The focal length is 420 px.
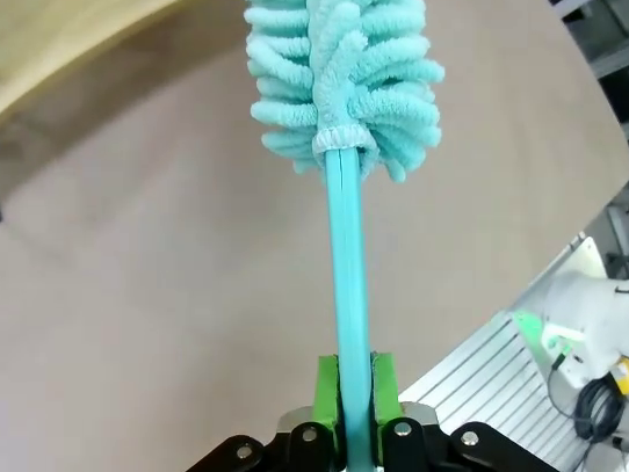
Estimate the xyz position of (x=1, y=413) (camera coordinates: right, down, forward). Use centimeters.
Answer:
(-34.0, 18.3, 33.3)

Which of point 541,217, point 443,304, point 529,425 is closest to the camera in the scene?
point 443,304

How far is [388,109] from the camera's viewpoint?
116 mm

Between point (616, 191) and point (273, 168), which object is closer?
point (273, 168)

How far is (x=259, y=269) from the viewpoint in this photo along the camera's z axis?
16.10 inches

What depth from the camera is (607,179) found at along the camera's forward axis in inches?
20.90

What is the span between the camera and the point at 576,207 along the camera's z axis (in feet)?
1.67

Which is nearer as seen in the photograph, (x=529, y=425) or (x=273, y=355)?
(x=273, y=355)

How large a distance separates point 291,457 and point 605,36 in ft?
9.50

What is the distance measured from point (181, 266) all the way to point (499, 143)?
0.40m

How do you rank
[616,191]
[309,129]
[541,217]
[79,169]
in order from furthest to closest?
[616,191], [541,217], [79,169], [309,129]

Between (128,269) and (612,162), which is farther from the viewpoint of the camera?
(612,162)

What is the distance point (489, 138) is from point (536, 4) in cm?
28.1

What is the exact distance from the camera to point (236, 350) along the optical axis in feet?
1.31

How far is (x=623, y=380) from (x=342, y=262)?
2.657 feet

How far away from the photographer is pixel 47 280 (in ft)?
1.18

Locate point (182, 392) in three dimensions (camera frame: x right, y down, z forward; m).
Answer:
(-0.132, 0.153, 0.383)

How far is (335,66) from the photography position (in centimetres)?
11.3

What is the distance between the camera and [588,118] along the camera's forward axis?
52.9 centimetres

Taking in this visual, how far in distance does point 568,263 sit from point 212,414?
0.64 metres

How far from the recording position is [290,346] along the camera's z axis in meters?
0.41

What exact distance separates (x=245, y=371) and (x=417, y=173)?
27.9 cm

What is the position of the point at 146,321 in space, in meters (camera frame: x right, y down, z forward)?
(-0.163, 0.081, 0.380)
